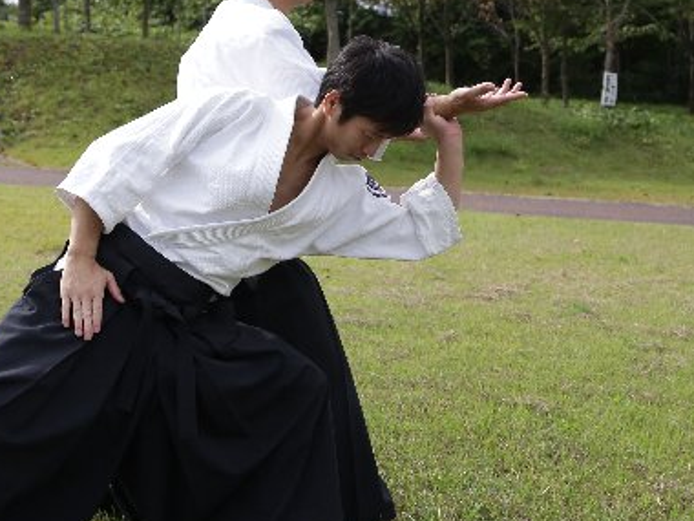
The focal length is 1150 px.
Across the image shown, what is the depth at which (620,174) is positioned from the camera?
20.8 m

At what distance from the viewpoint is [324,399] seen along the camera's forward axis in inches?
140

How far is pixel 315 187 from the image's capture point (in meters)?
3.40

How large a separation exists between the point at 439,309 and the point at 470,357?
1318mm

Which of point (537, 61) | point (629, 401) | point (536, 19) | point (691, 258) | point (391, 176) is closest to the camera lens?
point (629, 401)

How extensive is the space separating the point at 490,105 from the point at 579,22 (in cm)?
3002

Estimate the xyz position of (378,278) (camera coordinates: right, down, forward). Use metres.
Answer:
(0.25, 0.14, 8.78)

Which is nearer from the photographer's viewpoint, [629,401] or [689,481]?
[689,481]

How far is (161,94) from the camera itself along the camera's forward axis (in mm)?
22079

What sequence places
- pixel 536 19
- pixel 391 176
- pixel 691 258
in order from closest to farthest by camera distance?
pixel 691 258, pixel 391 176, pixel 536 19

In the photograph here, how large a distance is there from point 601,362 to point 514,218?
7304 mm

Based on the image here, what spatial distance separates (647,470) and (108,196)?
8.43 feet

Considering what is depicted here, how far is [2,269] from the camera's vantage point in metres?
8.55

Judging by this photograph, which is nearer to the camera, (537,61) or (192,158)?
(192,158)

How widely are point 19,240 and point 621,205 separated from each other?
359 inches

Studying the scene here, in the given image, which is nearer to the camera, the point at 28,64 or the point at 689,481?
the point at 689,481

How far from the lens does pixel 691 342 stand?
23.0 feet

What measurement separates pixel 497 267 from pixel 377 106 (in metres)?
6.54

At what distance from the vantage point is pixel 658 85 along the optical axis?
41.1 m

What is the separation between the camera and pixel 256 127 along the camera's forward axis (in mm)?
3282

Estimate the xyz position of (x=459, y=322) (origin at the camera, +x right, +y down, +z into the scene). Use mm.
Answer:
(714, 392, 7260)

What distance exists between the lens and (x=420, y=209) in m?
3.64

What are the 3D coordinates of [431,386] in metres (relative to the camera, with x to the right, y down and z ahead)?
(0.43, 0.62, 5.72)
